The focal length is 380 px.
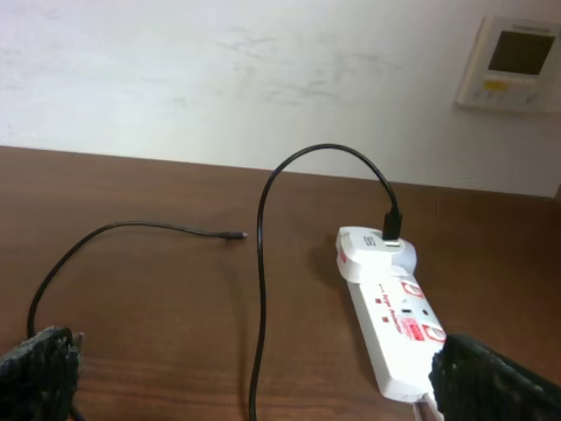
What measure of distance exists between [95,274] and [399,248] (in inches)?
11.44

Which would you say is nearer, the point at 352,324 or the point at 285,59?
the point at 352,324

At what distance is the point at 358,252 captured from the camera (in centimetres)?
35.3

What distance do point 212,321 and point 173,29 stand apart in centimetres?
40.5

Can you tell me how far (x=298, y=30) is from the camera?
530mm

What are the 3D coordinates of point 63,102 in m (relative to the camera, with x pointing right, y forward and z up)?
(-0.327, 0.552, 0.163)

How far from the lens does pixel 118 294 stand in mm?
338

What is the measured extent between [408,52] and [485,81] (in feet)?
0.413

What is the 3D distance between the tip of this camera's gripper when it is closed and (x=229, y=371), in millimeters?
212

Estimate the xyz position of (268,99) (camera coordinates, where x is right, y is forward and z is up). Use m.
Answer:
(-0.019, 0.575, 0.167)

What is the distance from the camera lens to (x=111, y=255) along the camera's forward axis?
0.382 m

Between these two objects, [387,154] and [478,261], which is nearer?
[478,261]

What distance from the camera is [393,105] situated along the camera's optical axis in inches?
23.37

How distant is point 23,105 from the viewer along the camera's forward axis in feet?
1.808

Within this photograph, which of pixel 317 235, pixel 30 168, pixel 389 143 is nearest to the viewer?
pixel 317 235

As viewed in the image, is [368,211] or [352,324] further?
[368,211]

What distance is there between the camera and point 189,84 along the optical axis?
0.555 m

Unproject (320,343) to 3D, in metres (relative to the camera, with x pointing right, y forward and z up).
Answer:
(0.034, 0.324, -0.113)

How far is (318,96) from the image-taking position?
57.7cm

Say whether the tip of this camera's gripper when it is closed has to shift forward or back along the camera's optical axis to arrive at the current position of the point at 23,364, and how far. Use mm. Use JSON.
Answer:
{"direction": "back", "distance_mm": 23}

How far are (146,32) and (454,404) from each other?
563 millimetres

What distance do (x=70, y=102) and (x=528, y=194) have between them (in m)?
0.781

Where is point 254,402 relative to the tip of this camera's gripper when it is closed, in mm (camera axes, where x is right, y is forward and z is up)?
(-13, 170, -100)

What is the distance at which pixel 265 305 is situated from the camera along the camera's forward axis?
0.345m

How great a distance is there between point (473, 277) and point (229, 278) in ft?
0.918

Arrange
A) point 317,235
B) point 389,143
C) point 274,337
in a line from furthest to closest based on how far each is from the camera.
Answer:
1. point 389,143
2. point 317,235
3. point 274,337

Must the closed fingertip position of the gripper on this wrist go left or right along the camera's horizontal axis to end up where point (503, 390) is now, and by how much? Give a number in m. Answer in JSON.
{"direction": "right", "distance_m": 0.047}
